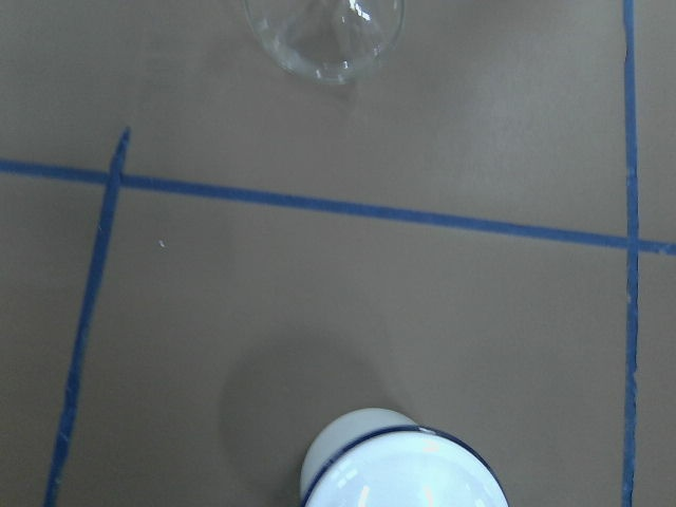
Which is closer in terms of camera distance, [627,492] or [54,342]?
[54,342]

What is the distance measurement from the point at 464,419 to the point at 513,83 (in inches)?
10.42

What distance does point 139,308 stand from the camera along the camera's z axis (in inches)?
13.31

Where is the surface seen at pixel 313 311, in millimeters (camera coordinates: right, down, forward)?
(-18, 39, 351)

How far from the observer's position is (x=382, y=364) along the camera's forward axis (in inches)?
13.82

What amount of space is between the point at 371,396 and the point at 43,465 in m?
0.219

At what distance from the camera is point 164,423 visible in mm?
329

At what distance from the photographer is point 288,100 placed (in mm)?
372

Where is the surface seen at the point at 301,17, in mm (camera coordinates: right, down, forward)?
(-29, -187, 384)

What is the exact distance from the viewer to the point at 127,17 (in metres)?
0.368

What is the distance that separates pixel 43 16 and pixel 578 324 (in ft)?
1.512

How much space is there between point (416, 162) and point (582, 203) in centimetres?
13.6

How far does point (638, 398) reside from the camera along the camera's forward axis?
0.370 meters

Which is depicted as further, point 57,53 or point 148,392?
point 57,53

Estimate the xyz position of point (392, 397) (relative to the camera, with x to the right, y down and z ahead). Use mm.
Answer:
(38, 100, 348)

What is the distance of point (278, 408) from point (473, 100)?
0.277 metres

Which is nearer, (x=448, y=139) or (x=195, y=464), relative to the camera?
(x=195, y=464)

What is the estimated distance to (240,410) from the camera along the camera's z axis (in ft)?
1.101

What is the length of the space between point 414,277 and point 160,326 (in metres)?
0.184

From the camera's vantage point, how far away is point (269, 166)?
363 millimetres

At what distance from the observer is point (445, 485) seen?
240mm
